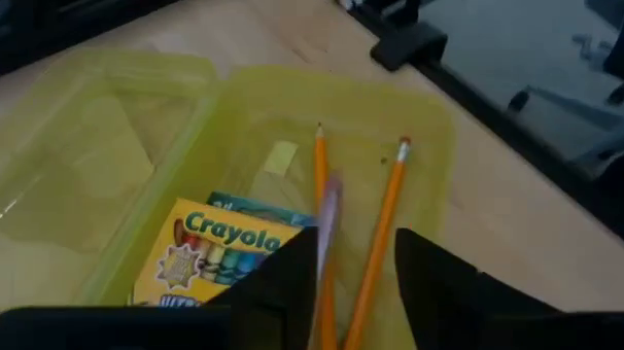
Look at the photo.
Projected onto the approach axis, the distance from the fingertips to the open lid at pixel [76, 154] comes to 0.121m.
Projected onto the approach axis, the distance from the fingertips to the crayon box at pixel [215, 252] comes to 0.039m.
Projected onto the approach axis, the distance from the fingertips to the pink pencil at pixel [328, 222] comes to 0.066m.
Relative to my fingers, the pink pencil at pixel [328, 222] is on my left.
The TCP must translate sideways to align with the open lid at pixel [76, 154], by 0.184m left.
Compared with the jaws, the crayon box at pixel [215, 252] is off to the left.
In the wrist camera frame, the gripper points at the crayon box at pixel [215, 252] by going down.
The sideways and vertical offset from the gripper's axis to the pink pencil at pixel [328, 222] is 0.012m left and 0.023m down.
